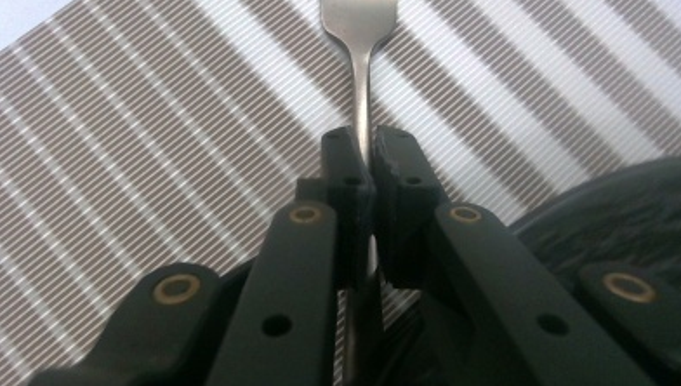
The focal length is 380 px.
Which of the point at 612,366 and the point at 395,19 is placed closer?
the point at 612,366

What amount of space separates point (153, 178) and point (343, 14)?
0.231 feet

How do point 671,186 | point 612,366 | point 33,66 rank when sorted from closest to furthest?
point 612,366 → point 671,186 → point 33,66

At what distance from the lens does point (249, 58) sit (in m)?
0.11

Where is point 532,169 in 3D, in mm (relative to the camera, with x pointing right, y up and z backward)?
(57, 7, -111)

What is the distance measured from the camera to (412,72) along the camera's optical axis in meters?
0.11

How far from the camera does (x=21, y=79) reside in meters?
0.11

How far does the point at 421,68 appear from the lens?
114mm

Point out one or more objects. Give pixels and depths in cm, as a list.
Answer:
- metal fork (358, 39): 10.5 cm

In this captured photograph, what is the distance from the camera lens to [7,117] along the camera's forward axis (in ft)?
0.35

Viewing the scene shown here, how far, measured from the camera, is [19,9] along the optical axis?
0.366 ft

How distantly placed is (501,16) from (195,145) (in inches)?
3.99

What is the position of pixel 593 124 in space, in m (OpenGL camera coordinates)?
(0.077, 0.021, -0.114)

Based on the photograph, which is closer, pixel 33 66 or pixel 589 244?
pixel 589 244

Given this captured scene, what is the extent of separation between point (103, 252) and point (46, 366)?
0.03 m

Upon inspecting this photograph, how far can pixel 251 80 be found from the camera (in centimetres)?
11.2

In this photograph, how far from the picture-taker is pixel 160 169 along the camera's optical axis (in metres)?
0.11

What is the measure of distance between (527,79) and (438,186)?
0.195ft
